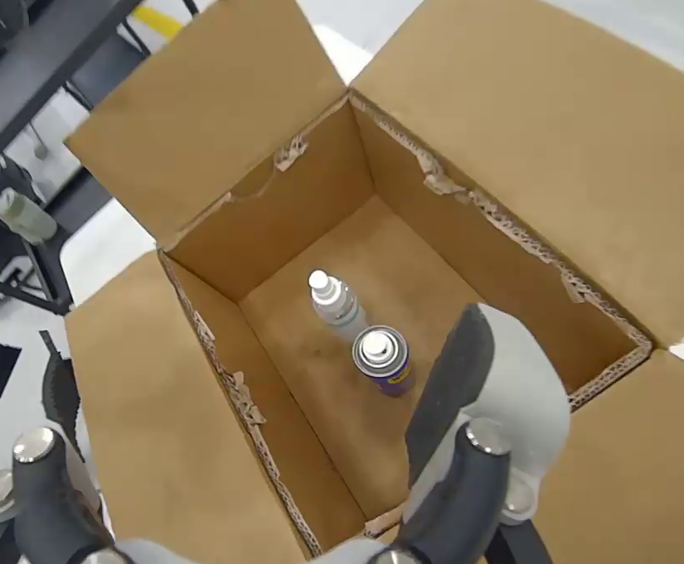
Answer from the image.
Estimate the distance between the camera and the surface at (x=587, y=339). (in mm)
The camera is 287 mm from the surface at (x=587, y=339).

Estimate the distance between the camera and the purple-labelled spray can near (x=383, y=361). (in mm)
The camera is 325 mm from the purple-labelled spray can near (x=383, y=361).

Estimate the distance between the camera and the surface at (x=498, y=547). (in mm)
The camera is 85 mm from the surface at (x=498, y=547).

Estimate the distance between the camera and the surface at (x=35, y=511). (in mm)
The camera is 59 mm from the surface at (x=35, y=511).

